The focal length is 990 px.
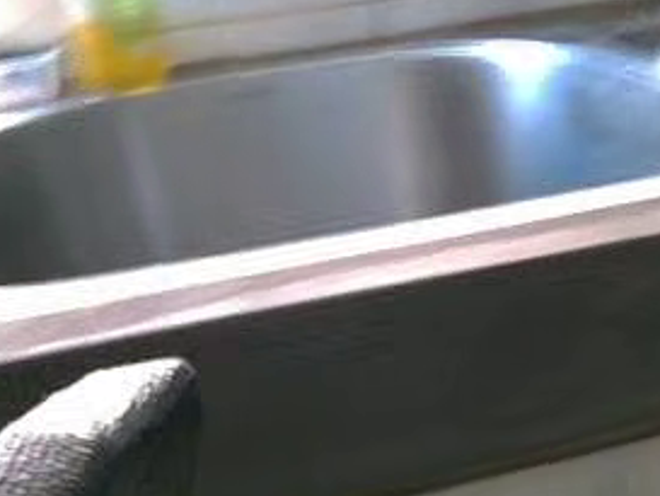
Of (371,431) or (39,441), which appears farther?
(371,431)

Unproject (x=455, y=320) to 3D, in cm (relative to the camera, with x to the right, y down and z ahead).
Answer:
(4.1, 2.4, 32.0)

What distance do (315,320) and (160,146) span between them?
0.499m

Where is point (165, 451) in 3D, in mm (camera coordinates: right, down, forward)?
(-15, 19, 90)

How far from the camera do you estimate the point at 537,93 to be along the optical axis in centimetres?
73.0

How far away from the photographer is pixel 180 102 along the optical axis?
781 millimetres

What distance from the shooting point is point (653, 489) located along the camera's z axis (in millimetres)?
382

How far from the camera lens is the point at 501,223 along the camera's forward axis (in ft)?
1.163

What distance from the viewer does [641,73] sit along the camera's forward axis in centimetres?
62.0

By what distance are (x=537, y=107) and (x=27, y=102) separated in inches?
14.94

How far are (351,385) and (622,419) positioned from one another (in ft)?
0.343

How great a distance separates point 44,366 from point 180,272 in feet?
0.218

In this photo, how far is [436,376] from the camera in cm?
32.7

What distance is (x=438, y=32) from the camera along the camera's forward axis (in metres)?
0.846

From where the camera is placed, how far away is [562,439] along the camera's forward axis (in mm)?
347

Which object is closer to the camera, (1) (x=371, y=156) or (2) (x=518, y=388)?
(2) (x=518, y=388)

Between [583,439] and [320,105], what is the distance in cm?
49.5

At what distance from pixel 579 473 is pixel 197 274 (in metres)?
0.165

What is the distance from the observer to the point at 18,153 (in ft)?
2.292

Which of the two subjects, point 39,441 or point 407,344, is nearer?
point 39,441

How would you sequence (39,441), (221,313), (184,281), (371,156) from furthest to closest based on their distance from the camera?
(371,156) > (184,281) > (221,313) > (39,441)

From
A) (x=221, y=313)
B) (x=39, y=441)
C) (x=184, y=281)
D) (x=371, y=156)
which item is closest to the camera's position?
(x=39, y=441)

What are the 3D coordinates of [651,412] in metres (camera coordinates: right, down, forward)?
(0.118, 0.060, 0.350)
